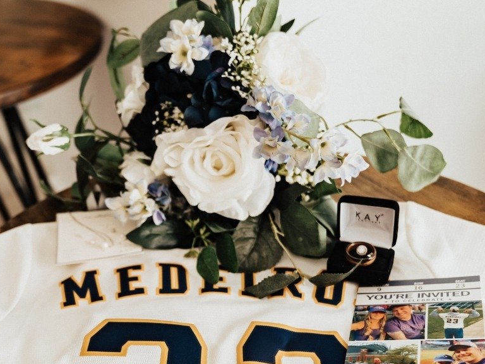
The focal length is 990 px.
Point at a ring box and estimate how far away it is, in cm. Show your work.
Location: (365, 231)
Edges: (362, 285), (369, 198)
Span in pixels = √((369 - 362)² + (285 - 198)²) = 87 px
Actual span ≈ 8.3 cm
Depth = focal length × actual span / span in pixels = 990 × 8.3 / 87 = 94.4 cm
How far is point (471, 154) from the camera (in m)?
1.362
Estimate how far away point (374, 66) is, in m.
1.217
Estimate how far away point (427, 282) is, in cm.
92.2
